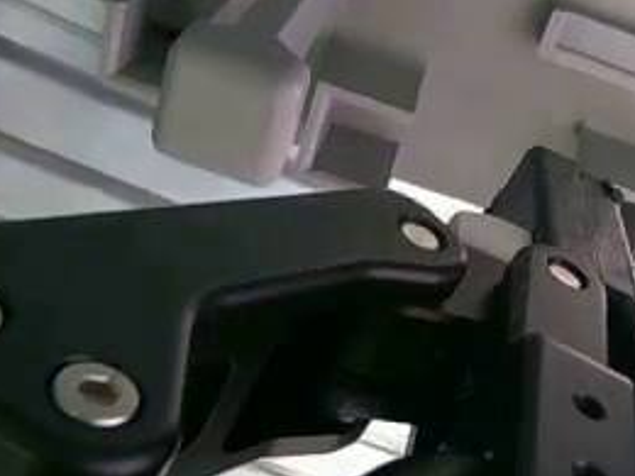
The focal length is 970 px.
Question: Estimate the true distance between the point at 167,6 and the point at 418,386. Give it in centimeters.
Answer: Approximately 26.0 centimeters.

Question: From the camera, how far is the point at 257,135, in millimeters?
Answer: 217 millimeters from the camera.

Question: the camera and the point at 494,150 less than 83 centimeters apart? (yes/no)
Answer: yes

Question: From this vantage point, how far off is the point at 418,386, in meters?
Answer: Depth: 0.110 meters.

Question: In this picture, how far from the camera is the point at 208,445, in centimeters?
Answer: About 10.0 centimeters.

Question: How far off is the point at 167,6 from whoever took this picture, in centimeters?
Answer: Maybe 34.4 centimeters.

